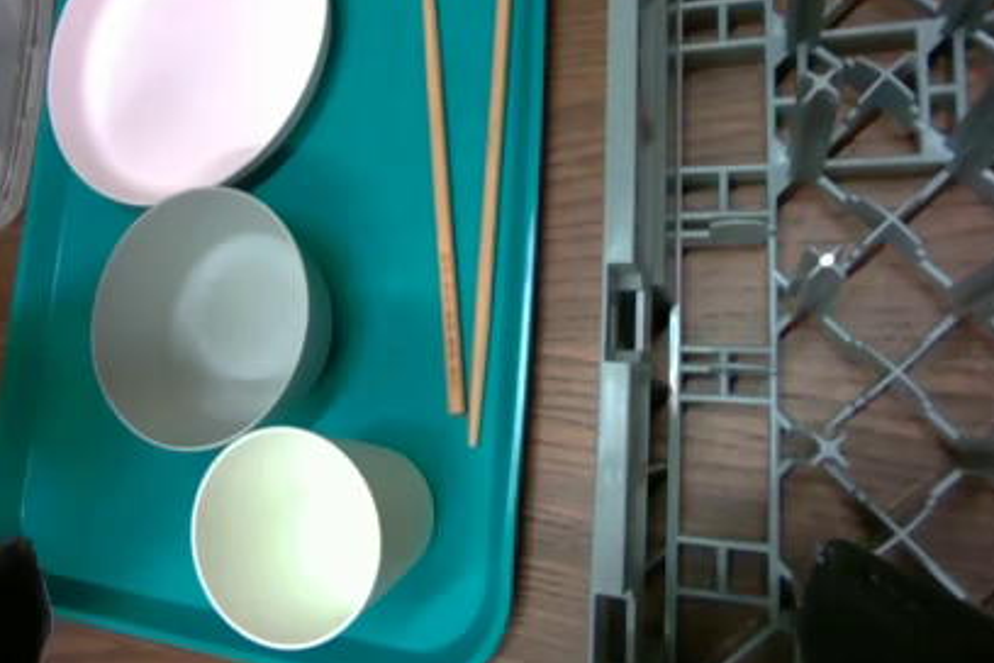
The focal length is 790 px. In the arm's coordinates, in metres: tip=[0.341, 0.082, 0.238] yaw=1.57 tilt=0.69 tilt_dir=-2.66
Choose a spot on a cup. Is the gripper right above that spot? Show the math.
Cup: at (310, 503)
Going straight down, the gripper lands at: (602, 491)
Offset right in the image ≈ -0.109 m
Offset up in the image ≈ -0.009 m
Image right, in the arm's axes = (cos(yaw), sin(yaw)) = (cos(1.57), sin(1.57)) = (0.001, 1.000)
Image up, in the arm's axes = (-sin(yaw), cos(yaw)) = (-1.000, 0.001)
Move = offset right × image right + offset up × image up = -0.109 × (0.001, 1.000) + (-0.009) × (-1.000, 0.001) = (0.009, -0.109) m
Goal = tip + move = (0.341, 0.082) + (0.009, -0.109) = (0.350, -0.027) m
Length of the move = √(0.009² + (-0.109)²) = 0.109 m
Lined up (within 0.02 m)? 0.109 ≥ 0.02, so no
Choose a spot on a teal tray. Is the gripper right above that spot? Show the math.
Teal tray: at (88, 491)
Going straight down, the gripper lands at: (602, 491)
Offset right in the image ≈ -0.290 m
Offset up in the image ≈ -0.017 m
Image right, in the arm's axes = (cos(yaw), sin(yaw)) = (cos(1.57), sin(1.57)) = (0.001, 1.000)
Image up, in the arm's axes = (-sin(yaw), cos(yaw)) = (-1.000, 0.001)
Move = offset right × image right + offset up × image up = -0.290 × (0.001, 1.000) + (-0.017) × (-1.000, 0.001) = (0.017, -0.290) m
Goal = tip + move = (0.341, 0.082) + (0.017, -0.290) = (0.358, -0.208) m
Length of the move = √(0.017² + (-0.290)²) = 0.290 m
Lined up (within 0.02 m)? 0.290 ≥ 0.02, so no
